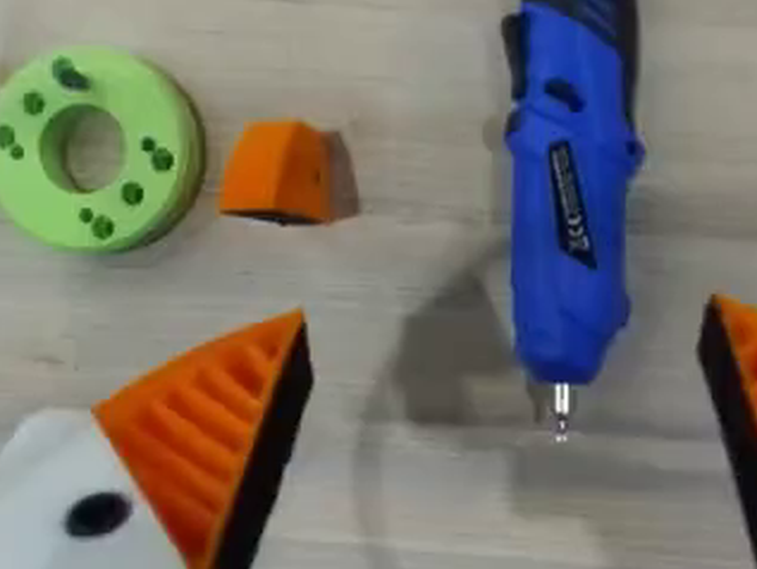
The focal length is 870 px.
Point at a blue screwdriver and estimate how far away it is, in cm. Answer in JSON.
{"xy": [571, 127], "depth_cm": 34.2}
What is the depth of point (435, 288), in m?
0.386
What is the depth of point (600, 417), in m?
0.384
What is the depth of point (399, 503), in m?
0.388
